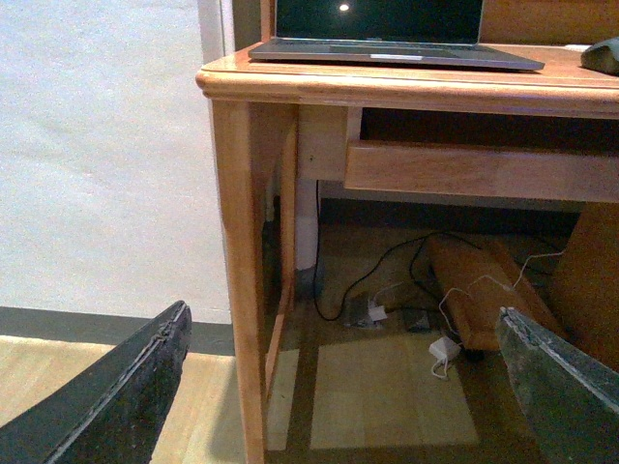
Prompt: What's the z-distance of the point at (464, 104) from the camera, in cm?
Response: 33.2 centimeters.

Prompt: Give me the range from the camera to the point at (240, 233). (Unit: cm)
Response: 43.9 centimeters.

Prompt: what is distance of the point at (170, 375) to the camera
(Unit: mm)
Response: 88 millimeters.

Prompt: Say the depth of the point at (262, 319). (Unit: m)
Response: 0.543 meters.

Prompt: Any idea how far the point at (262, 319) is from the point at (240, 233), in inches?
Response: 6.3 inches.

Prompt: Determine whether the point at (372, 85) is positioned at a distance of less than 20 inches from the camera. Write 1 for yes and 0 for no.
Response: 1

